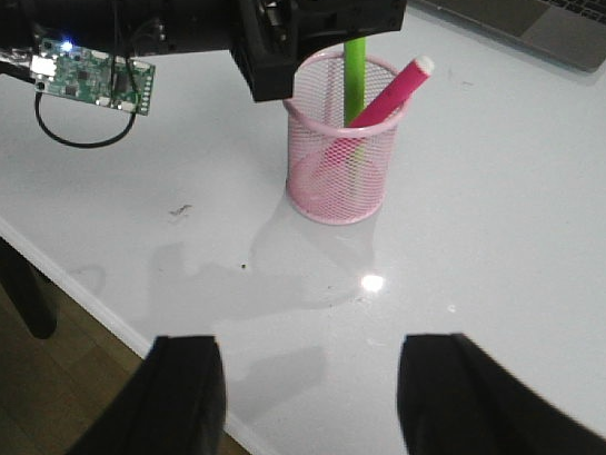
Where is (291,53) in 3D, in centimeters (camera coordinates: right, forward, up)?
(-0.5, 24.7, 7.8)

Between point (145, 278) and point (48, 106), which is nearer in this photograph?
point (145, 278)

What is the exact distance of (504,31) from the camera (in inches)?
23.21

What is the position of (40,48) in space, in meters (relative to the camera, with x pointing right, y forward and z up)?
(-0.126, 0.264, 0.086)

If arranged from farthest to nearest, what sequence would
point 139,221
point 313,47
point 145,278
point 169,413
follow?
1. point 139,221
2. point 145,278
3. point 313,47
4. point 169,413

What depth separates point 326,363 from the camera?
359mm

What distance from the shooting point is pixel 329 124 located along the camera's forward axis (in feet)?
1.458

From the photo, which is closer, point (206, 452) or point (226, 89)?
point (206, 452)

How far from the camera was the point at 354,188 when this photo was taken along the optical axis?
0.401 meters

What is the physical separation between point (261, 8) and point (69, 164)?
0.280m

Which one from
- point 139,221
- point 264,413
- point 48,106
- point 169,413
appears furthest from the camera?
point 48,106

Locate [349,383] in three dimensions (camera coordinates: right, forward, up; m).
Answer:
(0.030, 0.351, -0.100)

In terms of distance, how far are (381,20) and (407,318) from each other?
0.196 metres

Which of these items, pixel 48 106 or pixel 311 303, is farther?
pixel 48 106

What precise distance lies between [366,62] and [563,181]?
20.2 cm

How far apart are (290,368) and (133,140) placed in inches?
10.03

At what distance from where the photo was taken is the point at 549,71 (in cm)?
56.3

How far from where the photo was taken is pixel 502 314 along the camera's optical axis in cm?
38.5

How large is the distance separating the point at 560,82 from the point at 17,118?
1.706 ft

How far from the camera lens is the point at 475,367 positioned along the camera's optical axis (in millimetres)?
98

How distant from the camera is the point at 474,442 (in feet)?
0.270

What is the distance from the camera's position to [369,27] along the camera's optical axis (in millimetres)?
300

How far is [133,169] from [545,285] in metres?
0.337
